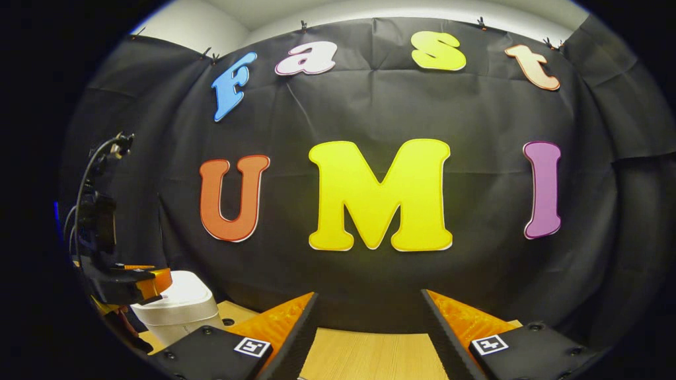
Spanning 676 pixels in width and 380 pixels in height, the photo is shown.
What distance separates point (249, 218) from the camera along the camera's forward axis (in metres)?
0.62

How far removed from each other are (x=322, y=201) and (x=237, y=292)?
533mm

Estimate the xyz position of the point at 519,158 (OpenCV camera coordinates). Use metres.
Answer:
(0.484, -0.109, 0.411)

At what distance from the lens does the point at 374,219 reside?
0.50 m

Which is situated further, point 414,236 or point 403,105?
point 403,105

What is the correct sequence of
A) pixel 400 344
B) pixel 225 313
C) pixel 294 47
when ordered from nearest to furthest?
pixel 400 344, pixel 225 313, pixel 294 47

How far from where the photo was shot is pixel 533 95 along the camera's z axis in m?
0.41

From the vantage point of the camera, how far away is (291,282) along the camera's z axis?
0.57 m

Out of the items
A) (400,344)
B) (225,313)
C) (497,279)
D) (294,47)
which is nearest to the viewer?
(497,279)

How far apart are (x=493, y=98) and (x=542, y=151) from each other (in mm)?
240

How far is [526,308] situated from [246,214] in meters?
1.00

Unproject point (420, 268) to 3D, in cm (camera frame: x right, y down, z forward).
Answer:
(20.0, 22.3, 46.1)

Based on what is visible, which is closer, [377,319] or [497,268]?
[497,268]

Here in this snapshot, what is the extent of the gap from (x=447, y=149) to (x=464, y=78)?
12.60 inches

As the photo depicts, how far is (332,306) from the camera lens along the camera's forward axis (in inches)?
21.12

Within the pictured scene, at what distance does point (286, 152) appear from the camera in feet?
2.03

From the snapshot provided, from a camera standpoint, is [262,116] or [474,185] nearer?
[474,185]

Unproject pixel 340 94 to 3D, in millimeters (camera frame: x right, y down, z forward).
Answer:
(-3, -334, 590)

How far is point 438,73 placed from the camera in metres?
0.52

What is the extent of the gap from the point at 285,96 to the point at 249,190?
37.4 cm

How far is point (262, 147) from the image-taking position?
650 mm

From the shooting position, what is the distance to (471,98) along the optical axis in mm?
483

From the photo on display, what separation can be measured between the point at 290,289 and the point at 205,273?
17.02 inches
